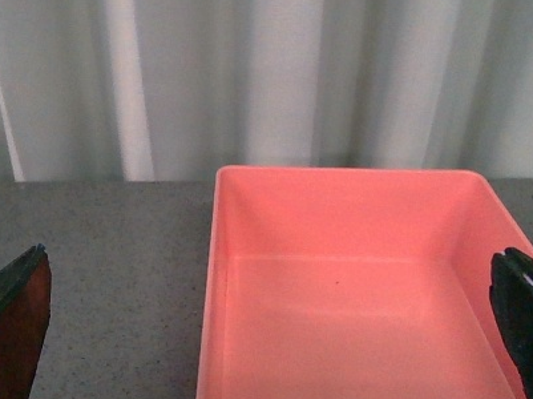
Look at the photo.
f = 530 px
(1) How big is the gap between the gripper tips and the empty bin at <366, 350>? Measure in cm. Just the number.
Solution: 38.8
